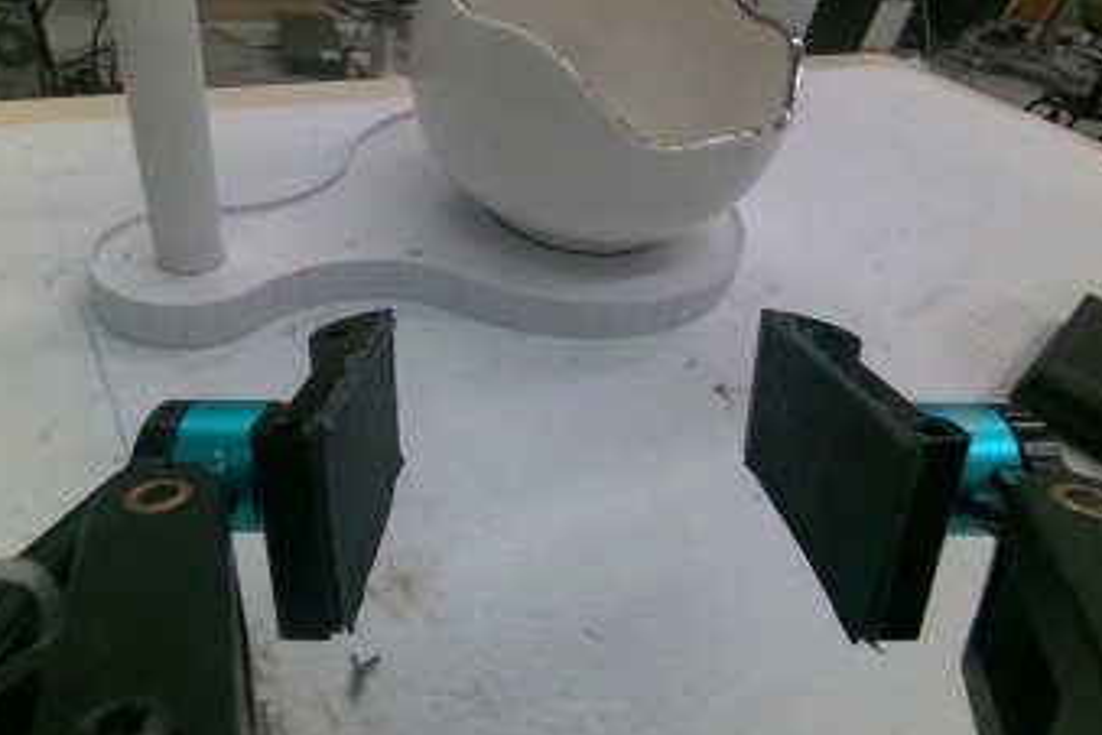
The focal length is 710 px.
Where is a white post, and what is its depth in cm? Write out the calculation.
Pixel: (151, 1)
Edges: (131, 124), (207, 111)
Span in pixels = sqrt((207 - 131)^2 + (124 - 111)^2) = 77 px
Real span: about 2.0 cm
Depth = focal length * real span / span in pixels = 710 * 2.0 / 77 = 18.4 cm
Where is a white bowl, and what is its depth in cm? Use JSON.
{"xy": [554, 138], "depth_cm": 20.9}
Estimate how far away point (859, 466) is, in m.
0.079
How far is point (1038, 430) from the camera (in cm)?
7.6
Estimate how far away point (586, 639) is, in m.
0.160
